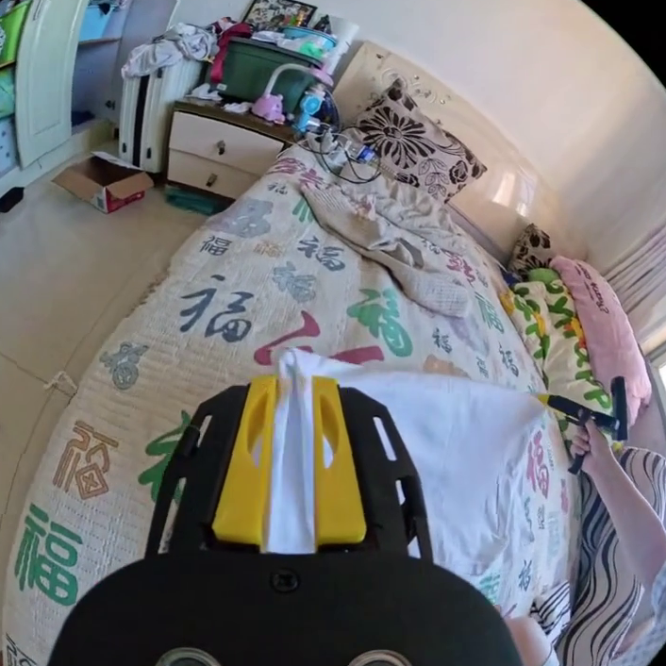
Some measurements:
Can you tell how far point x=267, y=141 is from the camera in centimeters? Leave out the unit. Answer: 86.7
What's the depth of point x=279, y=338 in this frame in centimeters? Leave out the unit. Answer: 36.3
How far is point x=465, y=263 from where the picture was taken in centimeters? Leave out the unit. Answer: 98.8
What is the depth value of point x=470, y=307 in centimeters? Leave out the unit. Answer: 66.4
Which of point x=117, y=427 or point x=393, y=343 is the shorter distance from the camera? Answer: point x=117, y=427
